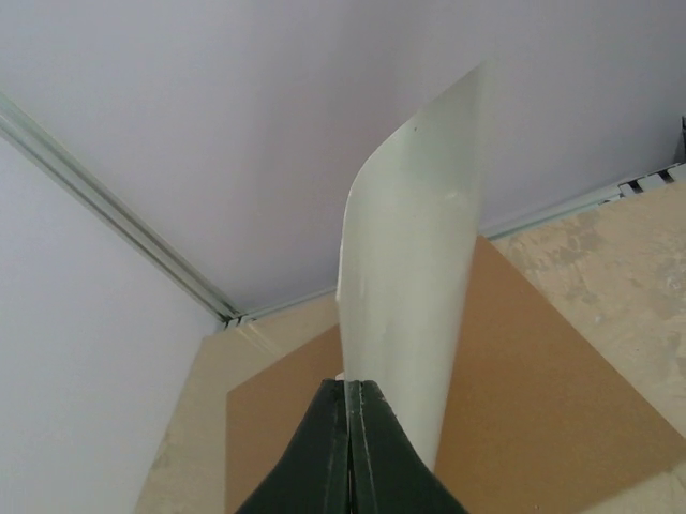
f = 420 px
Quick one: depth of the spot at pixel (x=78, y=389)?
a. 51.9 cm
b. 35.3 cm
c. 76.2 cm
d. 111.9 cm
a
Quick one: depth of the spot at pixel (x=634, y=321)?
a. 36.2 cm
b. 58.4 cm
a
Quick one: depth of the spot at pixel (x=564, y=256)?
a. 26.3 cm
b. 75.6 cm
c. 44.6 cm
c
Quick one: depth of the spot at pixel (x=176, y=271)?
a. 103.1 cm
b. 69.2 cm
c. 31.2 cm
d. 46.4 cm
b
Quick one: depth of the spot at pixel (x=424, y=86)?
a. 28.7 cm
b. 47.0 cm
b
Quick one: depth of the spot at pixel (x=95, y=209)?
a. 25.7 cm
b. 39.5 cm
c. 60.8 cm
c
